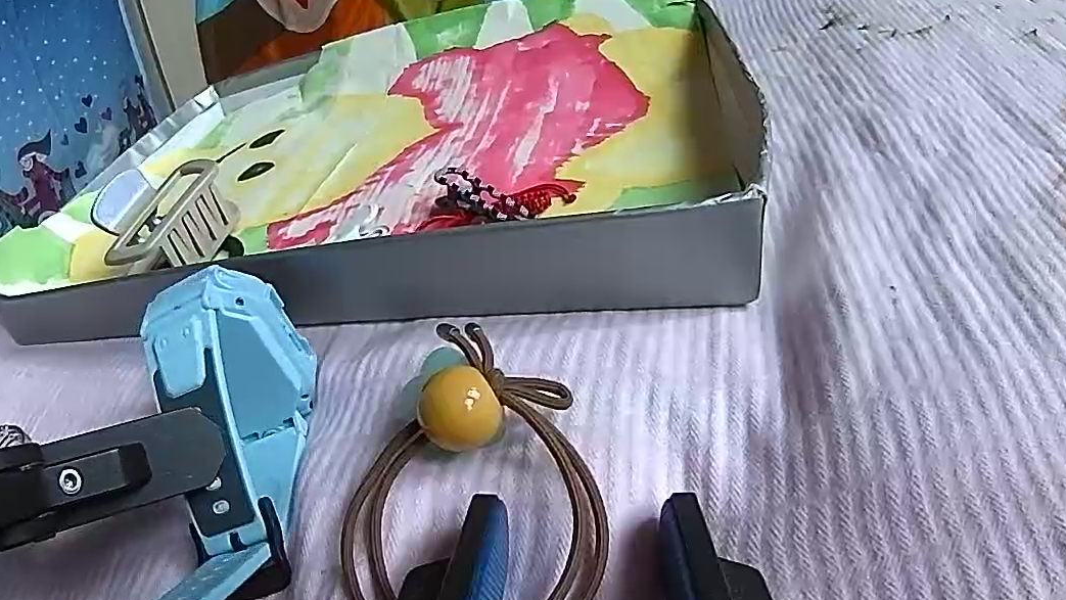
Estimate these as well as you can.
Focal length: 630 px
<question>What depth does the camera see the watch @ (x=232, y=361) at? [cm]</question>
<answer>approximately 13.5 centimeters</answer>
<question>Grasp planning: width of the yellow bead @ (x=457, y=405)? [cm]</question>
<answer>approximately 1.7 centimeters</answer>
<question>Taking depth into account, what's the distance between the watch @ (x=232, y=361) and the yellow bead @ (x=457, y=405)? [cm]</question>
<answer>approximately 6.1 centimeters</answer>
